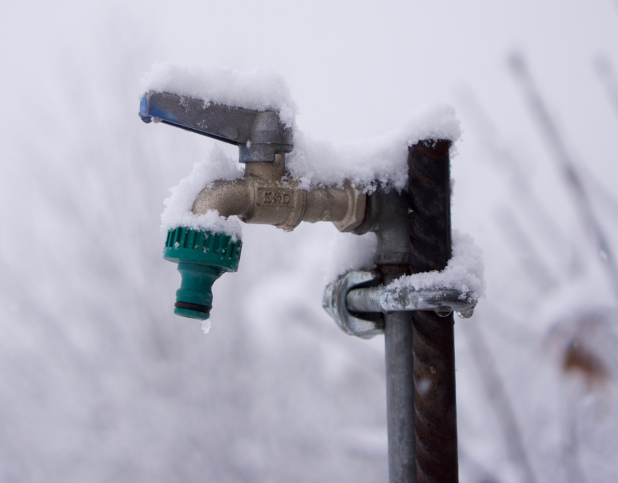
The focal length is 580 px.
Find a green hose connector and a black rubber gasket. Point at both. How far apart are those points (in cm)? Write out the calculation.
Green hose connector: pixel (199, 267), depth ≈ 28.0 cm
Black rubber gasket: pixel (193, 307), depth ≈ 27.5 cm
Difference across the image ≈ 1.9 cm
Depth difference = 28.0 - 27.5 = 0.5 cm
Straight-line distance = √(difference across the image² + depth difference²) = √(1.9² + 0.5²) = 2.0 cm
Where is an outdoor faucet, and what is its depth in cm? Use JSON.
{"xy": [243, 193], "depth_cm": 29.9}
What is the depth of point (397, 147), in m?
0.33
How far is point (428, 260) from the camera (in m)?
0.31
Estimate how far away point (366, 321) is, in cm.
33.7
